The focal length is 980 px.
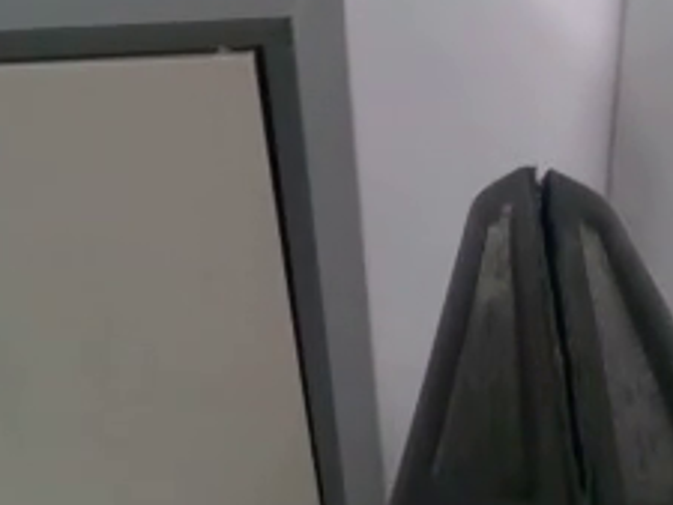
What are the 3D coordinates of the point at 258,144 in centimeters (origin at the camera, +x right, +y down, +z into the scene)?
(-2.4, -3.4, 31.8)

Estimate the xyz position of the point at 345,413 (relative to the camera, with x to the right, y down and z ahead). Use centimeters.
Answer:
(0.5, 7.2, 43.5)

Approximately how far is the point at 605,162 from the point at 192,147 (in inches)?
14.52

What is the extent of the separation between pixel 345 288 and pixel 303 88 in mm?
159

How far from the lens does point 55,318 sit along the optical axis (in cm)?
36.4

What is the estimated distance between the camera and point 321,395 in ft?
1.267

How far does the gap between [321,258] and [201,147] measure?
0.206 ft

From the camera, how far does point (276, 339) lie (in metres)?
0.367

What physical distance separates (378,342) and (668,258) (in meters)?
0.277

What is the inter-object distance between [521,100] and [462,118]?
0.039 m

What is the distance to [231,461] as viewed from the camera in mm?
406

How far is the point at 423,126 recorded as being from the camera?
609mm

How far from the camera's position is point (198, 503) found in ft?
1.389

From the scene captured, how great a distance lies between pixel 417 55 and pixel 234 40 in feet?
0.973

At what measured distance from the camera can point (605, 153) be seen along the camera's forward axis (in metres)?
0.612

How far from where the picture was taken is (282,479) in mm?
414

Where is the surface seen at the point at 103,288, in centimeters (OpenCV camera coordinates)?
(-8.0, 1.3, 35.5)

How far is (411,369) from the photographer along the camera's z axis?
0.729 m
